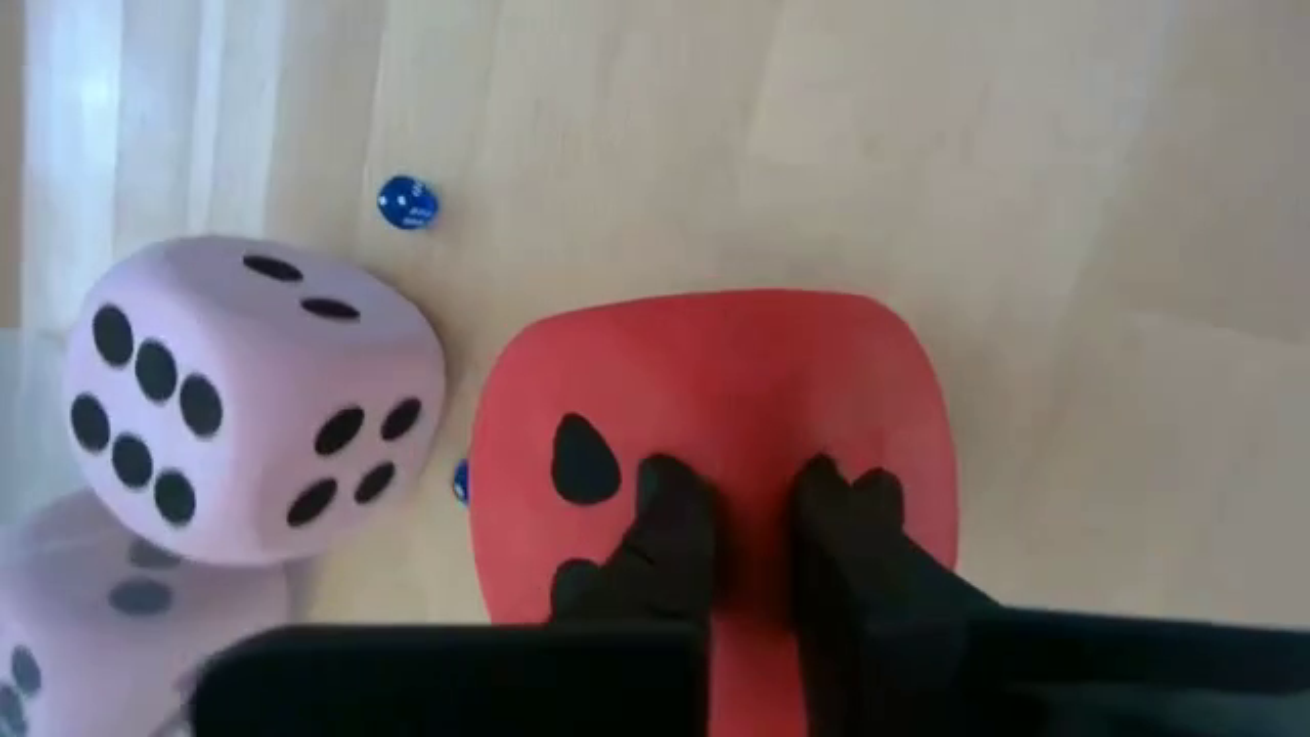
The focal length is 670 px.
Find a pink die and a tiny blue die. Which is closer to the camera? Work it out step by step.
Pink die: pixel (234, 418), depth ≈ 17.3 cm
Tiny blue die: pixel (406, 201), depth ≈ 22.8 cm
Comparison: 17.3 < 22.8
Closer: pink die
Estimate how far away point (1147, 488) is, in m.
0.176
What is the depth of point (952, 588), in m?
0.066
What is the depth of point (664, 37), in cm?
20.3
